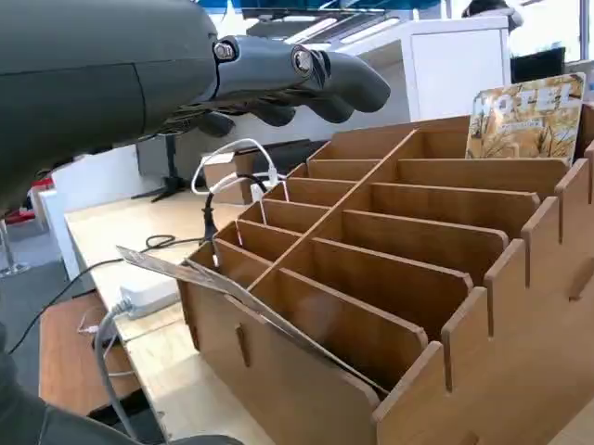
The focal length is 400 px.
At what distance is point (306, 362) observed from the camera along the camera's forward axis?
0.149 meters

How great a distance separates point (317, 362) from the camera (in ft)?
0.466

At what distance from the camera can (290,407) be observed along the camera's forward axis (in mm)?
173

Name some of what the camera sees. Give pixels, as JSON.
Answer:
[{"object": "HOTEL card", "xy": [527, 116]}, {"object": "box", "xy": [435, 269]}]

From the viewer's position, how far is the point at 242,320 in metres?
0.196

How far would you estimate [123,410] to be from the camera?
1.355 ft

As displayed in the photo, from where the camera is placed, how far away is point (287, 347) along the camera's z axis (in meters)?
0.160
